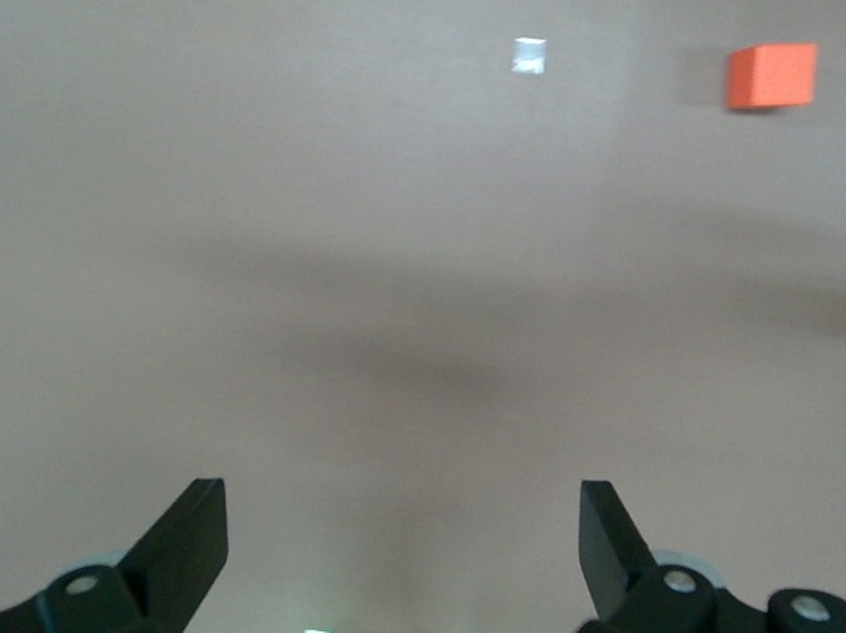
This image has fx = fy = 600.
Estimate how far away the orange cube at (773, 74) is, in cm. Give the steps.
Real size ≈ 5.1 cm
Opposite edges: (773, 44), (773, 106)
Size in the image = 106 − 44 = 62 px
Depth = focal length × real size ÷ size in the image = 600 × 5.1 ÷ 62 = 49.4 cm
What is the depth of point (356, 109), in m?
0.548
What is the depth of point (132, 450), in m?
0.613
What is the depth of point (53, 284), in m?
0.576
